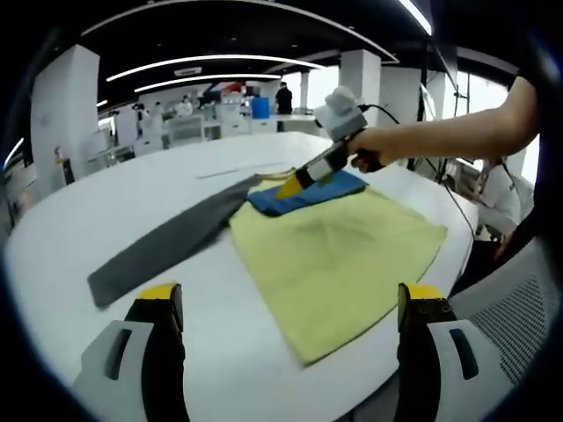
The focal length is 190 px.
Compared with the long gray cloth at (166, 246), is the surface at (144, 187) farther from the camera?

Yes.

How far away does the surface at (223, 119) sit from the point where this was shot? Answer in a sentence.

The surface at (223, 119) is at a depth of 214.7 centimetres.

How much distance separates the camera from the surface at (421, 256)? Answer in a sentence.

The surface at (421, 256) sits 24.6 centimetres from the camera.

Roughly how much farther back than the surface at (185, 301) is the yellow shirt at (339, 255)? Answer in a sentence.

With the surface at (185, 301) set to zero depth, the yellow shirt at (339, 255) sits at 8.2 centimetres.

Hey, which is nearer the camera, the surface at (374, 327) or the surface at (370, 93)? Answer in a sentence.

Weighing the surface at (374, 327) against the surface at (370, 93) for camera distance, the nearer is the surface at (374, 327).

